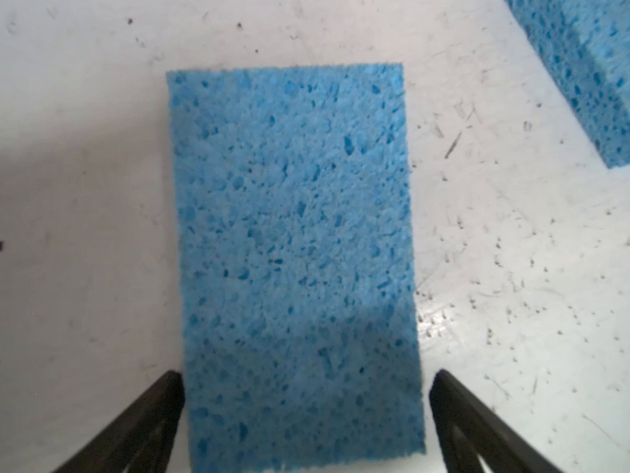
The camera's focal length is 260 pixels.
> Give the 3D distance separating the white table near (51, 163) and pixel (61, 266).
35 millimetres
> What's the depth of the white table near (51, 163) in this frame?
91 millimetres
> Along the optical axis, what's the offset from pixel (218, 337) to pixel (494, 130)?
24 millimetres
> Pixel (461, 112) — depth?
105 millimetres
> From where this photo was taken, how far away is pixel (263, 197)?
85 millimetres
